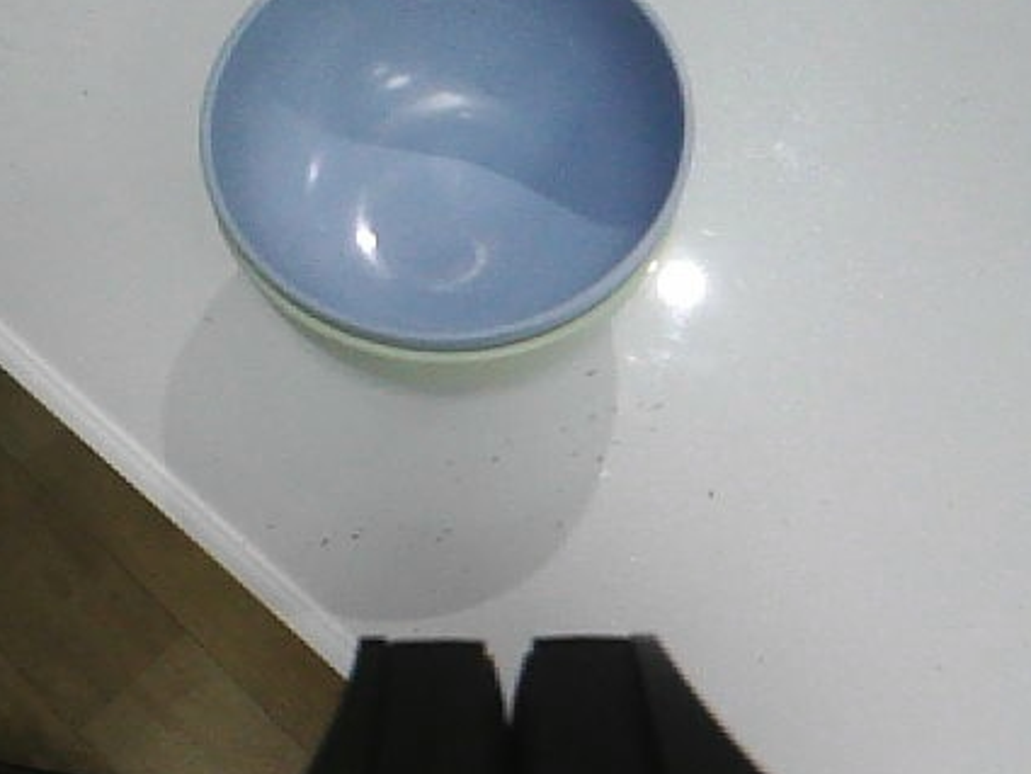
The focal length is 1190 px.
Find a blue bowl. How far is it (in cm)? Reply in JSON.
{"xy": [450, 120], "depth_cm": 38.7}
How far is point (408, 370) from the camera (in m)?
0.327
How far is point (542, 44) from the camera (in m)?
0.369
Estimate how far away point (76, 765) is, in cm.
106.5
